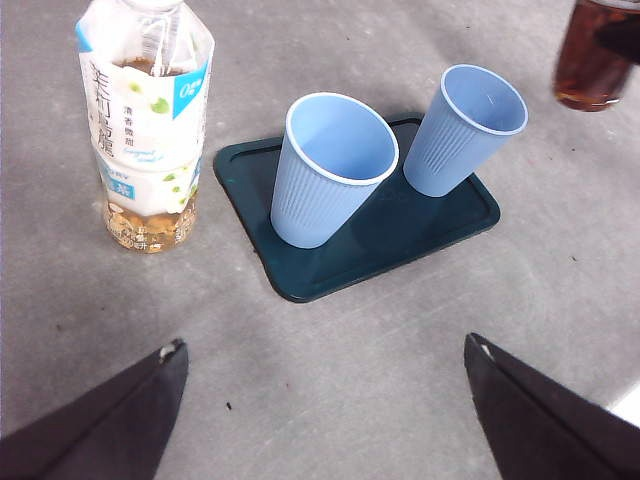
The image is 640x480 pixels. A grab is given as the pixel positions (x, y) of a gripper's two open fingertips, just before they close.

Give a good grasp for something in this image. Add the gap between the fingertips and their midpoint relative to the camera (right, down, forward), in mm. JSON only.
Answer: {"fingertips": [[419, 115], [508, 155]], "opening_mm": 90, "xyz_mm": [123, -95, 409]}

